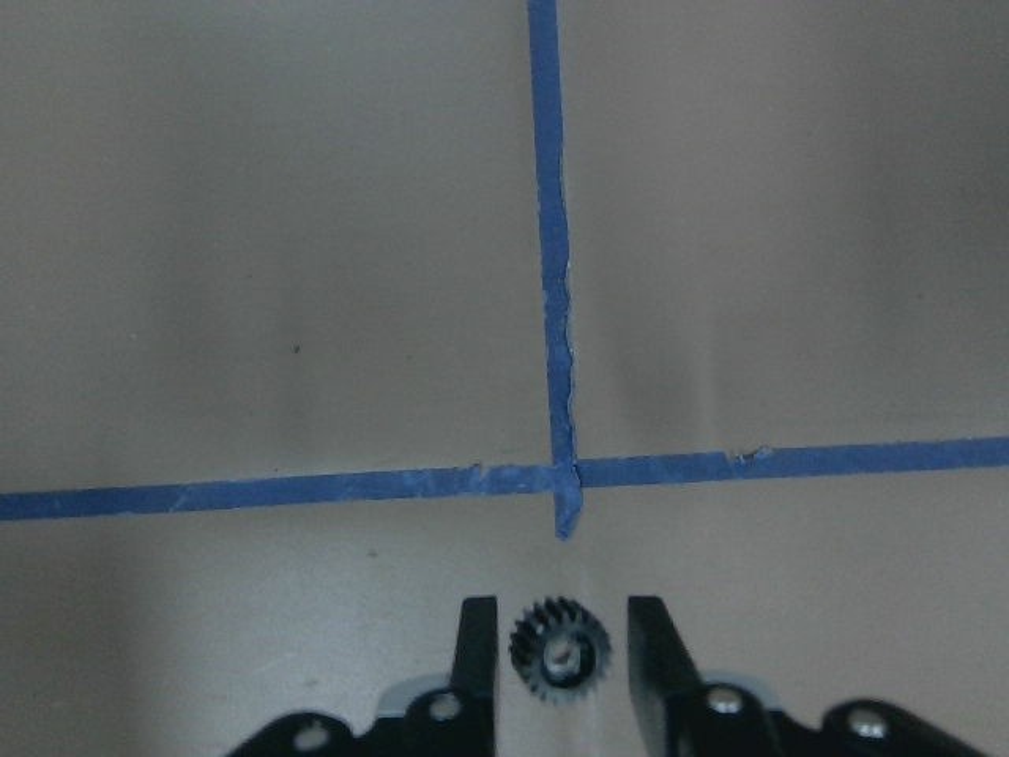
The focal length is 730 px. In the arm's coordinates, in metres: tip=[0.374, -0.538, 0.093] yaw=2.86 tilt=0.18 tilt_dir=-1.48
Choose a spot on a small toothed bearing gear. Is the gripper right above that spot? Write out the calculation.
Small toothed bearing gear: pixel (562, 648)
Going straight down, the gripper lands at: (561, 642)
Offset right in the image ≈ 0.000 m
Offset up in the image ≈ 0.000 m
Image right, in the arm's axes = (cos(yaw), sin(yaw)) = (cos(2.86), sin(2.86)) = (-0.961, 0.278)
Image up, in the arm's axes = (-sin(yaw), cos(yaw)) = (-0.278, -0.961)
Move = offset right × image right + offset up × image up = 0.000 × (-0.961, 0.278) + 0.000 × (-0.278, -0.961) = (0.000, 0.000) m
Goal = tip + move = (0.374, -0.538) + (0.000, 0.000) = (0.374, -0.538) m
Distance to move = √(0.000² + 0.000²) = 0.000 m
Lined up (within 0.02 m)? 0.000 < 0.02, so yes
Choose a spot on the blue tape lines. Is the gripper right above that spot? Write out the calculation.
Blue tape lines: pixel (546, 235)
Going straight down, the gripper lands at: (561, 642)
Offset right in the image ≈ -0.002 m
Offset up in the image ≈ 0.113 m
Image right, in the arm's axes = (cos(yaw), sin(yaw)) = (cos(2.86), sin(2.86)) = (-0.961, 0.278)
Image up, in the arm's axes = (-sin(yaw), cos(yaw)) = (-0.278, -0.961)
Move = offset right × image right + offset up × image up = -0.002 × (-0.961, 0.278) + 0.113 × (-0.278, -0.961) = (-0.029, -0.109) m
Goal = tip + move = (0.374, -0.538) + (-0.029, -0.109) = (0.345, -0.647) m
Distance to move = √((-0.029)² + (-0.109)²) = 0.113 m
Lined up (within 0.02 m)? 0.113 ≥ 0.02, so no
